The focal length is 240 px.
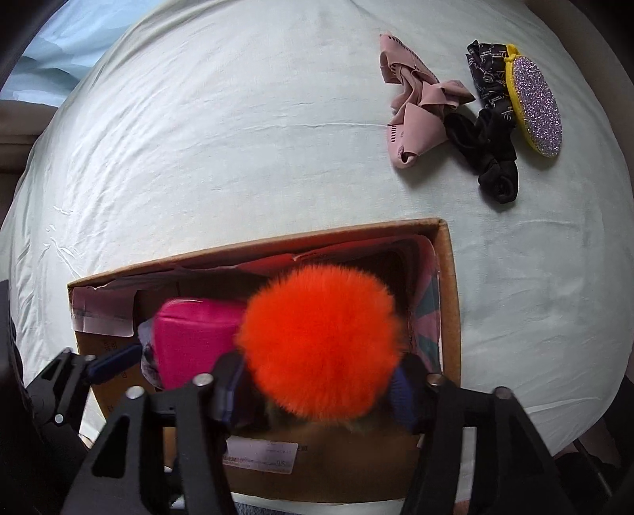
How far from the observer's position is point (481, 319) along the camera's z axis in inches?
6.58

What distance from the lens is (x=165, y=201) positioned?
214 mm

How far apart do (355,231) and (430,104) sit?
0.452ft

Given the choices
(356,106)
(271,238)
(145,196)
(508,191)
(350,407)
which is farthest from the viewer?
(145,196)

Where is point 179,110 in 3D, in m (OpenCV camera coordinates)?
(-0.161, -0.183, 0.206)

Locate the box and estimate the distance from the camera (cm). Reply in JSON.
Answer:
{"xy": [448, 317], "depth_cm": 9.1}

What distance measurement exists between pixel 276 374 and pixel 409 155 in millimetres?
164

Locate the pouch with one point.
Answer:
(194, 337)

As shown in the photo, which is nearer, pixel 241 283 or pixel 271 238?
pixel 271 238

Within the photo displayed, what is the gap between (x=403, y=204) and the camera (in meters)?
0.175

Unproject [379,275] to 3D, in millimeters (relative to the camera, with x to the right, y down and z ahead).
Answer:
(48, 7, 182)

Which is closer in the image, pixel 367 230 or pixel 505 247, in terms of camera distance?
pixel 367 230

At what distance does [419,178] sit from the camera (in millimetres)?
171

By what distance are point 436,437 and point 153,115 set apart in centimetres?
38.3

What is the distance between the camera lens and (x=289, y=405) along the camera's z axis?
0.084 metres

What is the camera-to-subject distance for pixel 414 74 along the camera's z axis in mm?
140

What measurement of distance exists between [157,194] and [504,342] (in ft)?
1.240

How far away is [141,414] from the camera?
0.051 m

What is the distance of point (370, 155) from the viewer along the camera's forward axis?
0.580 ft
